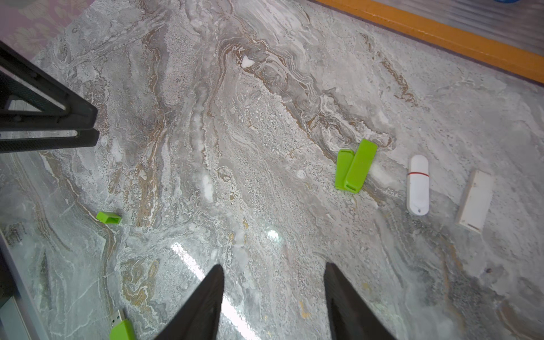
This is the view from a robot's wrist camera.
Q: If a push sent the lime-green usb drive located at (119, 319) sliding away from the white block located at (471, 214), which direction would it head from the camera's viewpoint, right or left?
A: Left.
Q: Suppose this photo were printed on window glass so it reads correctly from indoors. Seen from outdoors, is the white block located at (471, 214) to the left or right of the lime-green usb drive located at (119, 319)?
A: Left.
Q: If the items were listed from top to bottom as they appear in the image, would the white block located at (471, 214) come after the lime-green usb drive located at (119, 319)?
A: No.
